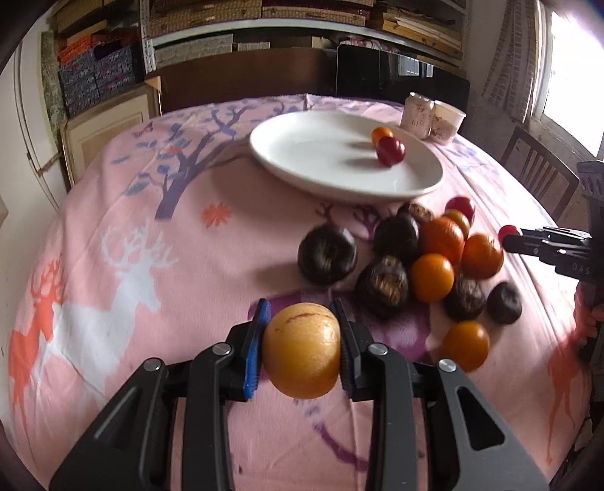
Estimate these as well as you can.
| the spot at pixel (x=356, y=136) range from camera | 34.7 cm |
| dist the spot at pixel (x=465, y=359) to the spot at pixel (x=258, y=438) | 13.5 cm |
| pink tablecloth position in the image | (x=132, y=234) |
| farther one between the spot at pixel (x=350, y=212) and the tan-yellow round fruit | the spot at pixel (x=350, y=212) |
| the white plate range from camera | 19.9 cm |
